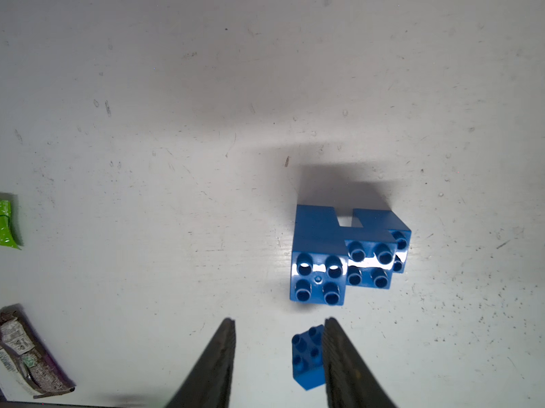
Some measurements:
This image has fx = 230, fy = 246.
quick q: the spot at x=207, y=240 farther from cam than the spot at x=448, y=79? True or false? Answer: True
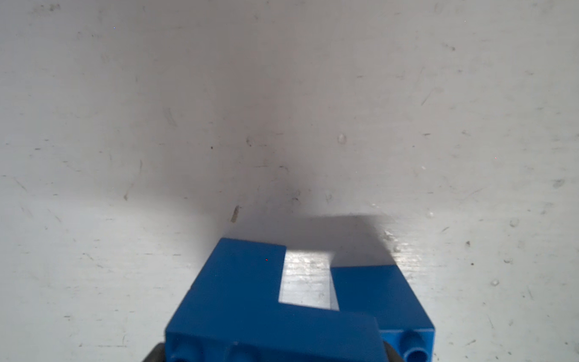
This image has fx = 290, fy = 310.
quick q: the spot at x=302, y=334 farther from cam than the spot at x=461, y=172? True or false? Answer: False
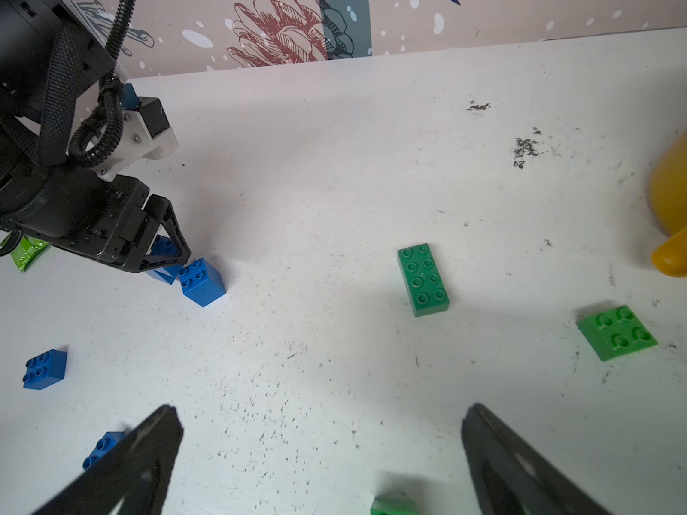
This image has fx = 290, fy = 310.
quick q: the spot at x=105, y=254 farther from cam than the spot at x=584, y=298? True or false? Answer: False
